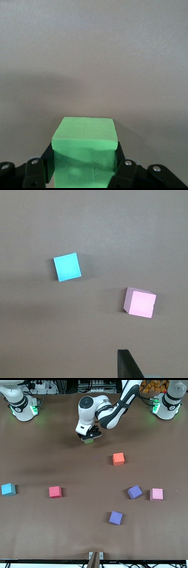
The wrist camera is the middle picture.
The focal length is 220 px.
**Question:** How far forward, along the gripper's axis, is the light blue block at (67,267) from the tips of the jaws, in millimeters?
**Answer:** approx. 382 millimeters

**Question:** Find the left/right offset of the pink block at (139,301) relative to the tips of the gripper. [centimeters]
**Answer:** right: 19.5 centimeters

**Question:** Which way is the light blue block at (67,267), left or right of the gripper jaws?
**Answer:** right

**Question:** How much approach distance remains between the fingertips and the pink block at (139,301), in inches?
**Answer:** approx. 14.9 inches

